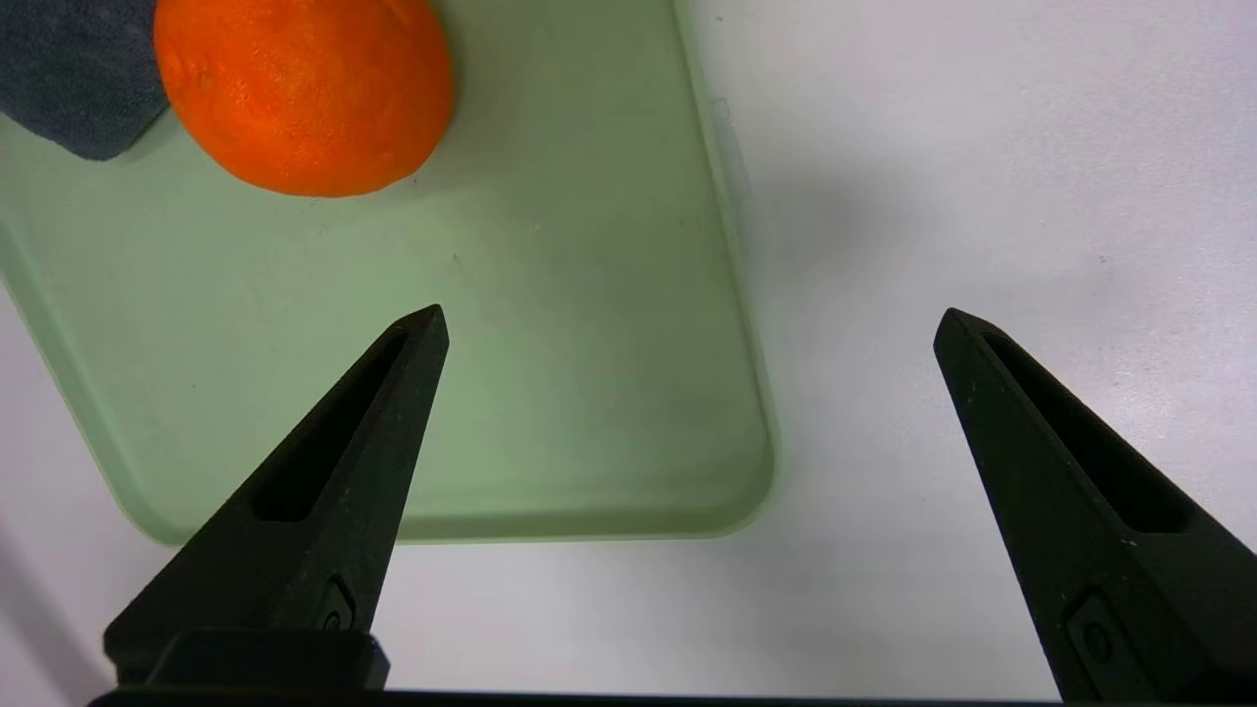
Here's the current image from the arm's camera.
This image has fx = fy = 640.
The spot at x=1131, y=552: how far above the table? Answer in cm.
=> 13.1 cm
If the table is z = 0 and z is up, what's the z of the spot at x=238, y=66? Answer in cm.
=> 7.5 cm
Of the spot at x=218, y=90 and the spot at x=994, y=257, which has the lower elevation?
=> The spot at x=994, y=257
